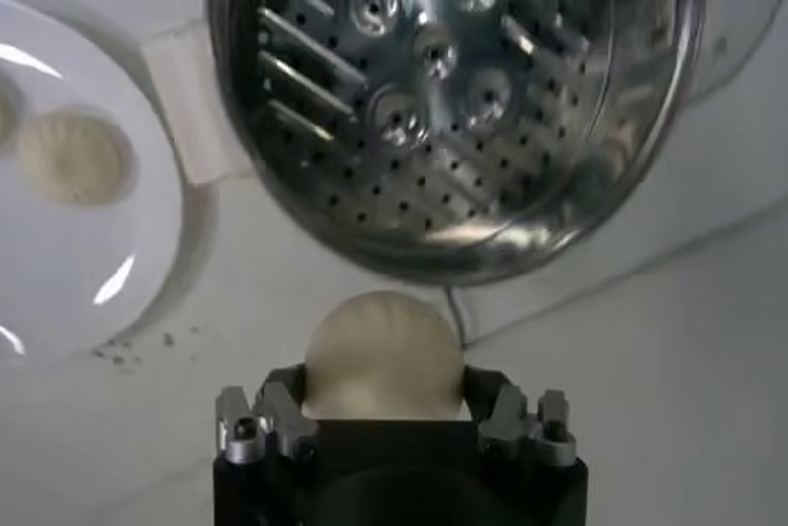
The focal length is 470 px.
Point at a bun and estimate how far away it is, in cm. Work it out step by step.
Location: (381, 355)
Edge pixels: (306, 355), (463, 355)
Size in pixels = 463 - 306 = 157 px
Physical size: about 7.9 cm
Depth = focal length * physical size / size in pixels = 470 * 7.9 / 157 = 23.6 cm
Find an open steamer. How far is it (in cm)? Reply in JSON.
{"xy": [473, 130], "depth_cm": 34.0}
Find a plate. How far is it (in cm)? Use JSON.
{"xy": [57, 288], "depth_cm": 45.1}
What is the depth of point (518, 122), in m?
0.34
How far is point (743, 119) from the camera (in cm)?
57.1
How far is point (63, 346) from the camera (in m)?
0.47
